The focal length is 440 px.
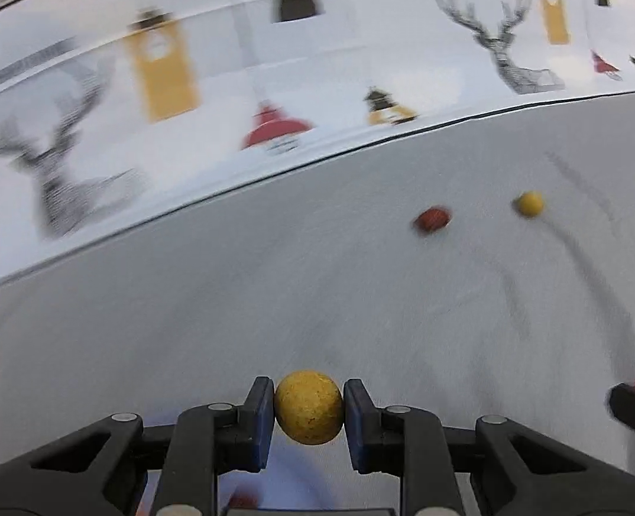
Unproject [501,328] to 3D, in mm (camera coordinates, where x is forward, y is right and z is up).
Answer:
(337, 152, -57)

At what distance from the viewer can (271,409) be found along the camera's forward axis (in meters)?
0.125

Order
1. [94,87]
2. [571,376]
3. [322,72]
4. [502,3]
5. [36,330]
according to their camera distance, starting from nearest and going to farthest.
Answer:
[571,376], [36,330], [94,87], [322,72], [502,3]

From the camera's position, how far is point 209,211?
41.4 centimetres

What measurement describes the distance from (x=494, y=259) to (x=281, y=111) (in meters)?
0.285

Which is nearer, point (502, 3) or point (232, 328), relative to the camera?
point (232, 328)

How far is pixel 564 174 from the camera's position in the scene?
44.8 cm

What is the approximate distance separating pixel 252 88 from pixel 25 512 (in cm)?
48.8

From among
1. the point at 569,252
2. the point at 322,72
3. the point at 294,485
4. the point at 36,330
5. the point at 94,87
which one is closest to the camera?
the point at 294,485

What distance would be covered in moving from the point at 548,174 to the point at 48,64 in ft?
1.871

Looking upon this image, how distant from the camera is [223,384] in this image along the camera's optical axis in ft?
1.021

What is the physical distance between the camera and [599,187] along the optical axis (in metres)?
0.438

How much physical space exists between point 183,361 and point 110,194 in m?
0.214

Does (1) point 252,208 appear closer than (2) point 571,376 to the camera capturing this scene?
No

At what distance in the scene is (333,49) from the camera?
494 millimetres

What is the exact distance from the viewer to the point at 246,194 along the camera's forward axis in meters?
0.427

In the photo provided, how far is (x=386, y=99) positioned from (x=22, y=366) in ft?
1.611

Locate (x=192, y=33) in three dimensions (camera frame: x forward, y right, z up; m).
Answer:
(0.432, -0.138, 0.253)

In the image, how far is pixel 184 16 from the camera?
42.1 cm

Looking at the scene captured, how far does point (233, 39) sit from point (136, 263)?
273 mm

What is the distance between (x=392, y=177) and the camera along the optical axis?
17.33 inches

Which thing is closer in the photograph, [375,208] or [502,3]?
[375,208]

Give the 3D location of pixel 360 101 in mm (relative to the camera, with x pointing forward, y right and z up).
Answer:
(510, 53, 190)
